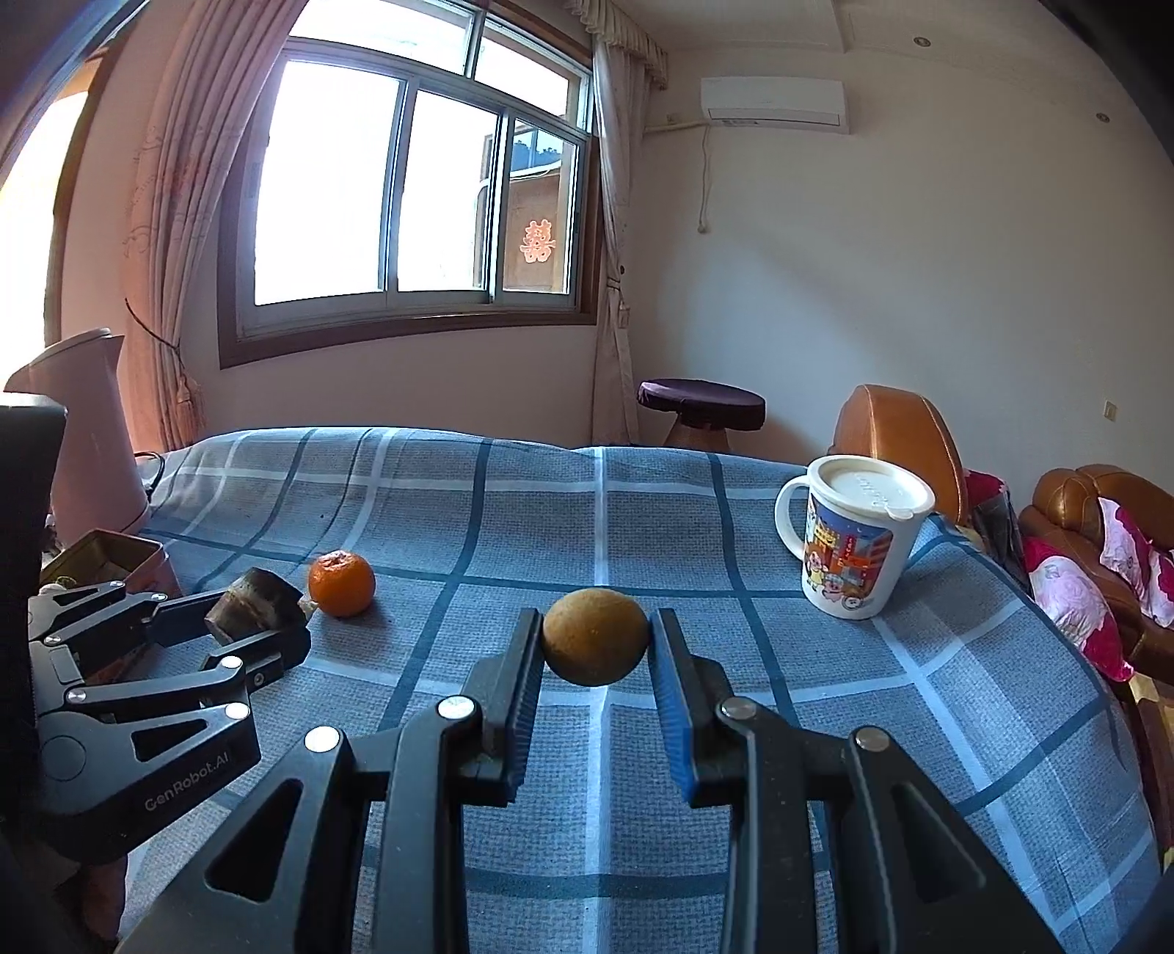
<question>The brown round fruit @ (596, 636) is not as close as the tangerine @ (341, 584) to which side edge of the photo, right or left? Answer in JSON.</question>
<answer>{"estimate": "left"}</answer>
<question>Turn this picture through a half turn: is the tangerine @ (341, 584) then on the left or right of it? Answer in JSON.</question>
<answer>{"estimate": "right"}</answer>
